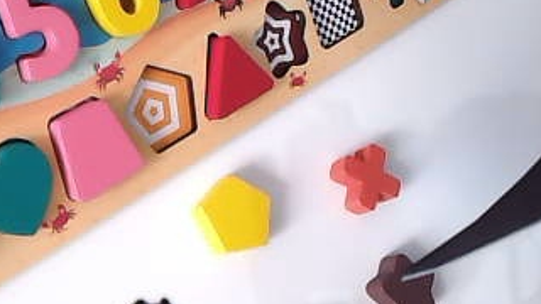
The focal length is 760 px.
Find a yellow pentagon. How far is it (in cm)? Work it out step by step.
Location: (232, 213)
Edge pixels: (232, 176), (232, 250)
Span in pixels = 250 - 176 = 74 px
Real span ≈ 3.3 cm
Depth = focal length * real span / span in pixels = 760 * 3.3 / 74 = 33.9 cm
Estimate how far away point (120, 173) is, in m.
0.305
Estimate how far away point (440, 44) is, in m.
0.421
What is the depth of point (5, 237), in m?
0.287
